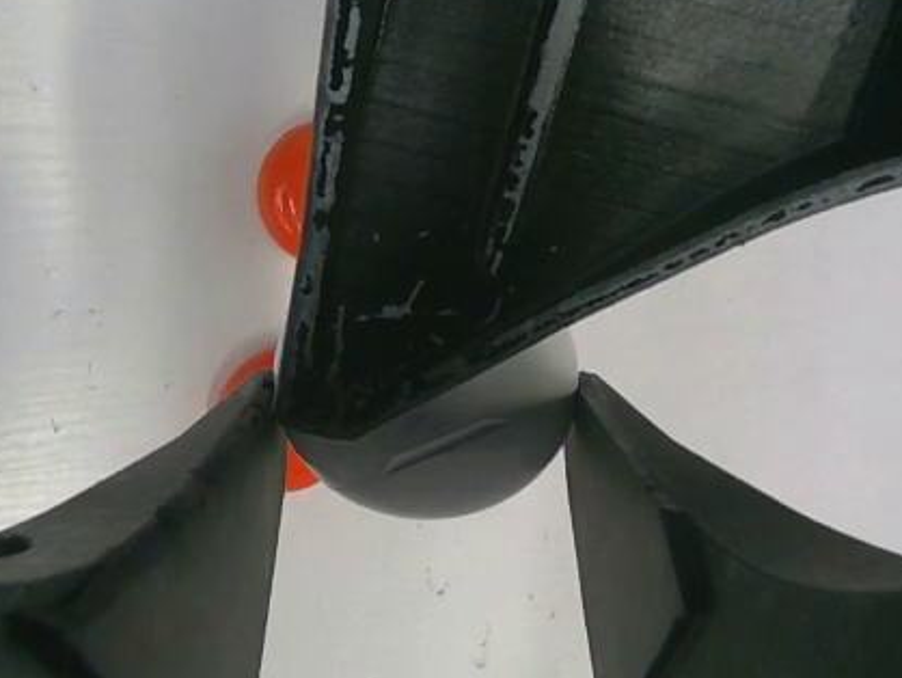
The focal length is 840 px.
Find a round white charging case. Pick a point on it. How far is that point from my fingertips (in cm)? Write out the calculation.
Where the fingertips would meet: at (429, 386), depth: about 14.9 cm
Round white charging case: at (439, 456), depth: about 13.3 cm
Ahead = object depth - fingertip depth = 13.3 - 14.9 = -1.6 cm
Right of the fingertips: about 0.2 cm
Down from the fingertips: about 0.9 cm
Straight-line distance = sqrt(ahead^2 + right^2 + down^2) = sqrt((-1.6)^2 + 0.2^2 + 0.9^2) = 1.8 cm
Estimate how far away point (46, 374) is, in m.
0.257
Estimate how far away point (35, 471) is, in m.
0.258
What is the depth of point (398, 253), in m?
0.105
